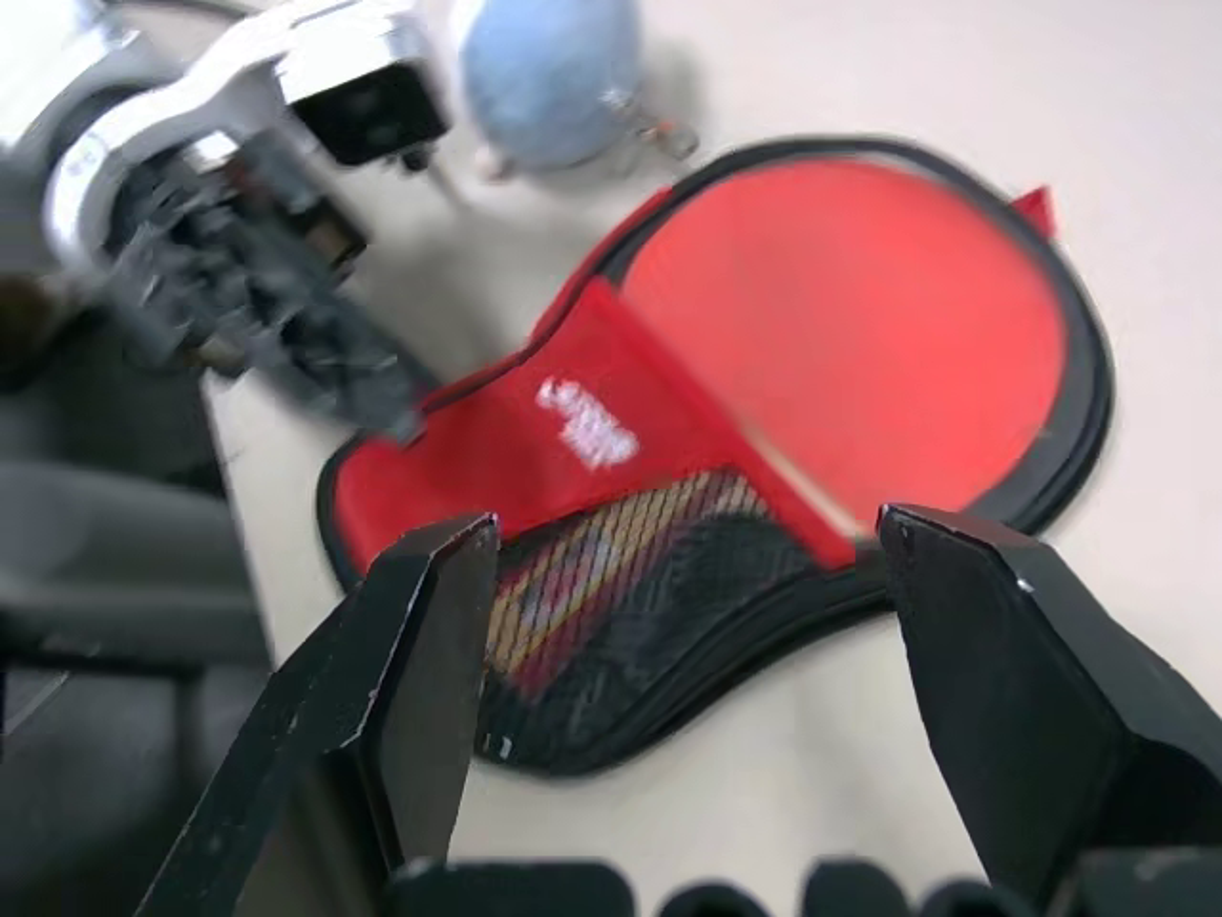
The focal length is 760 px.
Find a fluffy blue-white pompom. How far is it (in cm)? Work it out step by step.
Location: (548, 65)
Opposite edges: (464, 85), (638, 85)
Size in pixels = 638 - 464 = 174 px
True size ≈ 6.6 cm
Distance from the camera = focal length * true size / size in pixels = 760 * 6.6 / 174 = 28.8 cm
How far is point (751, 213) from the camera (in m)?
0.276
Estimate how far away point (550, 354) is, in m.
0.242
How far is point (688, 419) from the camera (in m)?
0.231
